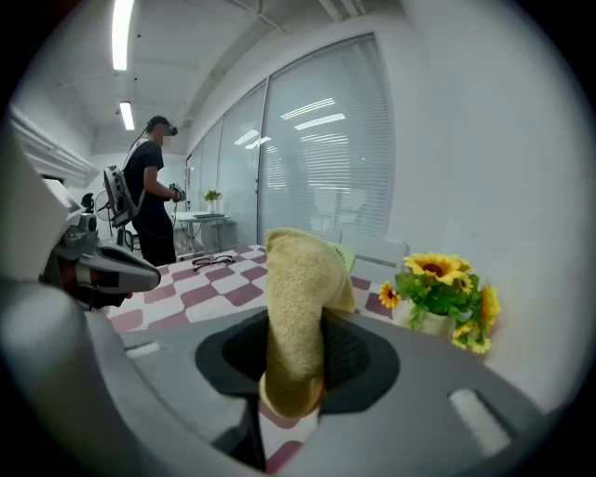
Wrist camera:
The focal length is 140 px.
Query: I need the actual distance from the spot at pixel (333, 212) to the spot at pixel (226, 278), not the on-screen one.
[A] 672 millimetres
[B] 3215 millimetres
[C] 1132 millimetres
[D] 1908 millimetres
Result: [A] 672 millimetres
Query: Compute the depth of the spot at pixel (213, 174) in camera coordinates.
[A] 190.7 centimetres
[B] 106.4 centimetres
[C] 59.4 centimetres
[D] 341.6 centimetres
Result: [A] 190.7 centimetres
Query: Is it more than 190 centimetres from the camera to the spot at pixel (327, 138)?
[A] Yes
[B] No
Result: [B] No
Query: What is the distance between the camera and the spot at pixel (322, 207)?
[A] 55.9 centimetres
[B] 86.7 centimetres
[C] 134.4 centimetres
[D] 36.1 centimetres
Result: [B] 86.7 centimetres
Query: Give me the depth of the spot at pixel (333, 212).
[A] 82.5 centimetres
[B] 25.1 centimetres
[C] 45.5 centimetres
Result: [A] 82.5 centimetres
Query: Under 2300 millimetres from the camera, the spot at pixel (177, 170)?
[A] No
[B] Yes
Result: [A] No
